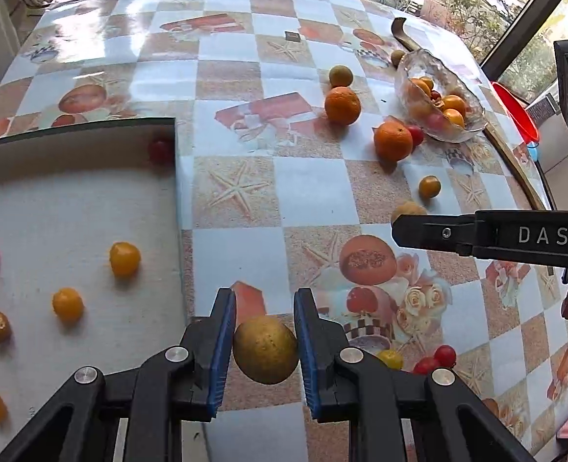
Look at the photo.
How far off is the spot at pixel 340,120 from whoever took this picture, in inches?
Around 10.5 inches
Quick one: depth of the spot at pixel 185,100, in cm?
Around 24.8 centimetres
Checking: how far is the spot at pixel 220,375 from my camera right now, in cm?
Around 7.8 centimetres
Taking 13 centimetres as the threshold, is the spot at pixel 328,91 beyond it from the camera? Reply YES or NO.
YES
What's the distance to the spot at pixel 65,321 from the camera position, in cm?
Around 15.5 centimetres
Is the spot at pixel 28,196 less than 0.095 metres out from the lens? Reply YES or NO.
NO
